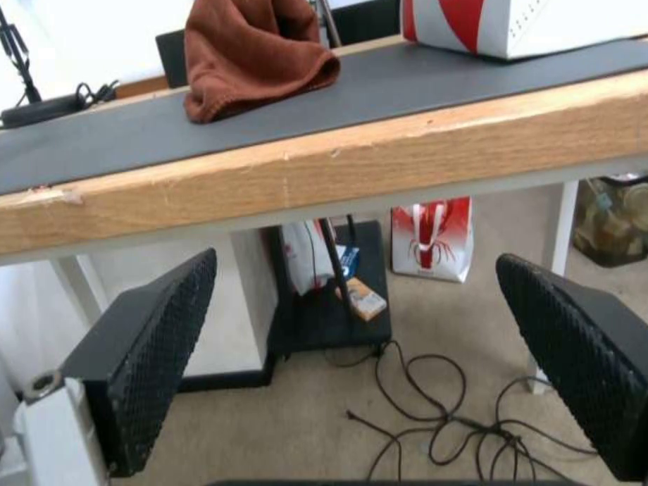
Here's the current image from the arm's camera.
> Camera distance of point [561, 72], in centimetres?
19.8 centimetres
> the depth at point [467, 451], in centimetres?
87.8 centimetres
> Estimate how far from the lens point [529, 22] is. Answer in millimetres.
232 millimetres
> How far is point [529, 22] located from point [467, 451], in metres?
0.860 metres
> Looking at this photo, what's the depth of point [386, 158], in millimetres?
171 millimetres
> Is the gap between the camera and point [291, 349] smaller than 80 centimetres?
no
